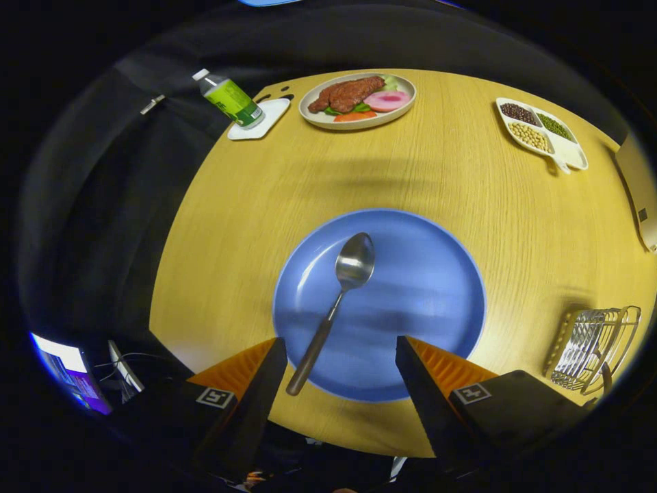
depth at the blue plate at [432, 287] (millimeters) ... 192
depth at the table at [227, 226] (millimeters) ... 319
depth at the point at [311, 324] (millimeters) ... 222
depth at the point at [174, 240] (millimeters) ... 369
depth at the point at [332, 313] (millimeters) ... 215
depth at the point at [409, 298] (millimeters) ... 199
